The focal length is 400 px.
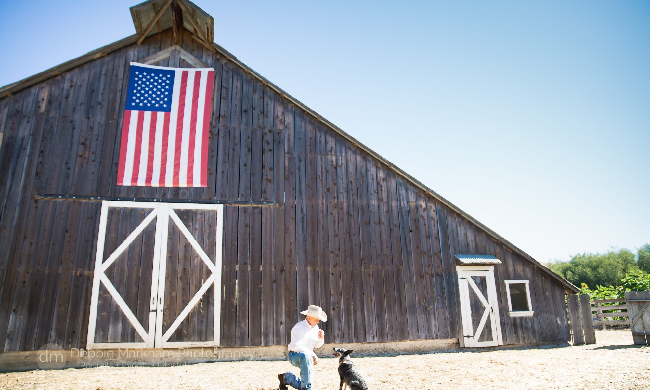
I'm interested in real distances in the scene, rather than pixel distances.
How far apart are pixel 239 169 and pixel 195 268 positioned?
2701mm

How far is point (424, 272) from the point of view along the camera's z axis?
34.5 ft

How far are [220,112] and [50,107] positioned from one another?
411 cm

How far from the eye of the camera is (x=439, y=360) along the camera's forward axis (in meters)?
8.80

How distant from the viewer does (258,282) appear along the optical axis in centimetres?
952

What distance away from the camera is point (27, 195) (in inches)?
360

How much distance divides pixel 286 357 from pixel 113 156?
6420 millimetres

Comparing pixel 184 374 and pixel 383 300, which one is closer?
pixel 184 374

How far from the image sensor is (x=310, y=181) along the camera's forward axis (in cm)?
1055

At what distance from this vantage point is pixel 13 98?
974 centimetres

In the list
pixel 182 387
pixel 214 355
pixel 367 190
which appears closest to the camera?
pixel 182 387

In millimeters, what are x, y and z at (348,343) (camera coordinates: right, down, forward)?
(565, 3602, 9633)

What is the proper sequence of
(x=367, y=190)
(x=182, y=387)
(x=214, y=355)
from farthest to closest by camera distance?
(x=367, y=190)
(x=214, y=355)
(x=182, y=387)

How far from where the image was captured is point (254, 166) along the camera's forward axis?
10.3 metres

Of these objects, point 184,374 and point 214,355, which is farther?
point 214,355

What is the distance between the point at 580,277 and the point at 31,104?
49.3 metres

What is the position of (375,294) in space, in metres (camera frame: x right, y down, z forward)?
(1.29, 2.53, 10.09)

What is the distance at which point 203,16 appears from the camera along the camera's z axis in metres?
10.4

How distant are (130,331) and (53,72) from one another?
670 centimetres

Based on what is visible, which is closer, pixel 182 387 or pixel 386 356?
pixel 182 387

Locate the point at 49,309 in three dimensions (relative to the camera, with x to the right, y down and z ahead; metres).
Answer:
(-5.98, 2.50, 8.61)

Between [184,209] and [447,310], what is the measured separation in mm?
7204

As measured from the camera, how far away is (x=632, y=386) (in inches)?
233
